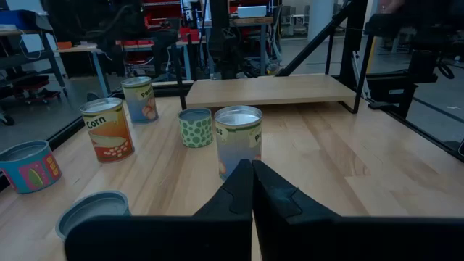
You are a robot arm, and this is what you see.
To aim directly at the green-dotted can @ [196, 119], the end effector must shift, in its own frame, down.
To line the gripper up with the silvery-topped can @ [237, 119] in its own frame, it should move 0.6 cm left and 3.2 cm down.
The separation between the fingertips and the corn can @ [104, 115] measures 36.4 cm.
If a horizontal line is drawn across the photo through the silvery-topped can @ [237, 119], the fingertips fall below it.
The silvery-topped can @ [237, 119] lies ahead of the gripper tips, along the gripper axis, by 19.7 cm.
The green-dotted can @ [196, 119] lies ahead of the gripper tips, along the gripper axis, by 32.8 cm.
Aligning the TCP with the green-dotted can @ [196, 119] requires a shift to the left.
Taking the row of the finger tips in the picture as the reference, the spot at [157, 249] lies below it.
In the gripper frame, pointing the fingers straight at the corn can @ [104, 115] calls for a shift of 22.8 cm left and 5.1 cm down.
